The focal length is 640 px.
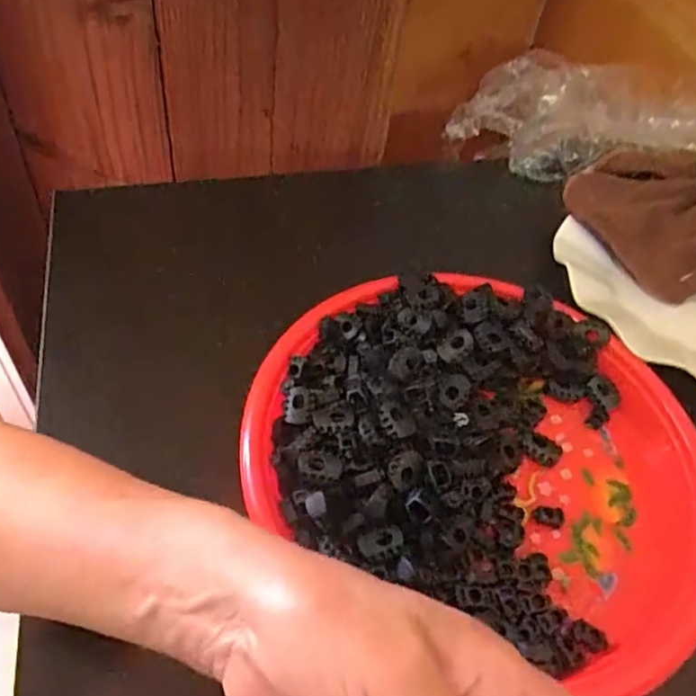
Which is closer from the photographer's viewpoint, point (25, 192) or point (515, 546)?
point (515, 546)

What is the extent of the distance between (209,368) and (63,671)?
372mm

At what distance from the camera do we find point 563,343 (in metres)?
0.393

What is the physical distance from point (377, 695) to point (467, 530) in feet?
0.456

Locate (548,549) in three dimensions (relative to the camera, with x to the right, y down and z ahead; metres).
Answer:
(0.101, 0.102, 0.337)

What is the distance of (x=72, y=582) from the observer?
9.95 inches

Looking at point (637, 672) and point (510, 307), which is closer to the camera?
point (637, 672)

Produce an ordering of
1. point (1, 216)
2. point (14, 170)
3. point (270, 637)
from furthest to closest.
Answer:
point (1, 216), point (14, 170), point (270, 637)

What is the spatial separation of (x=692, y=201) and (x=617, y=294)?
0.279 ft

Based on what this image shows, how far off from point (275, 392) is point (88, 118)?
0.783ft

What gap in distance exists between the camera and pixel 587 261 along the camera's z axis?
1.509 ft

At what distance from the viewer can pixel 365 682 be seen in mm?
194

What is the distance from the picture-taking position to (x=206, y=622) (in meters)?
0.227

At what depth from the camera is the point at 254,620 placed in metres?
0.218

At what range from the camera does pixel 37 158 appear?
48.2cm

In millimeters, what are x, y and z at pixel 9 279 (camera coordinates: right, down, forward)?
(-347, -71, 637)

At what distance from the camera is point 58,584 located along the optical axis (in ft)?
0.841

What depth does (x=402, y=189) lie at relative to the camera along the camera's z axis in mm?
596

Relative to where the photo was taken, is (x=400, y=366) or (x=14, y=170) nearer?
(x=400, y=366)

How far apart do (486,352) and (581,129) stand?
0.244 metres

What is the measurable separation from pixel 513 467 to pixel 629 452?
74 millimetres

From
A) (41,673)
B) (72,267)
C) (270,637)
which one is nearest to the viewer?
(270,637)

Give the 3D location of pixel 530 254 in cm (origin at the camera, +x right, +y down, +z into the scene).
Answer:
(16.5, -8.6, 58.3)
